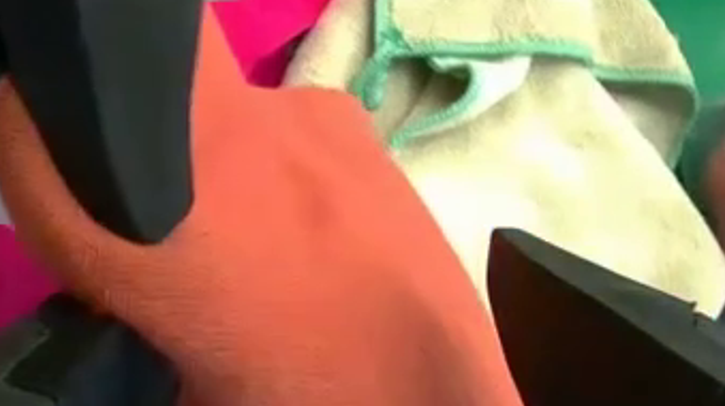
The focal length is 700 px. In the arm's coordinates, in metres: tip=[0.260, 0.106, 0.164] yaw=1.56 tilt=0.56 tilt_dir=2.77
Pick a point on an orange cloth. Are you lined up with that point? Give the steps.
Orange cloth: at (315, 278)
Where the gripper would land: (344, 251)
Offset right in the image ≈ -0.010 m
Offset up in the image ≈ -0.004 m
Image right, in the arm's axes = (cos(yaw), sin(yaw)) = (cos(1.56), sin(1.56)) = (0.011, 1.000)
Image up, in the arm's axes = (-sin(yaw), cos(yaw)) = (-1.000, 0.011)
Move = offset right × image right + offset up × image up = -0.010 × (0.011, 1.000) + (-0.004) × (-1.000, 0.011) = (0.004, -0.010) m
New position = tip + move = (0.260, 0.106) + (0.004, -0.010) = (0.264, 0.096) m
Length of the move = √(0.004² + (-0.010)²) = 0.011 m
Lined up (within 0.02 m)? 0.011 < 0.02, so yes
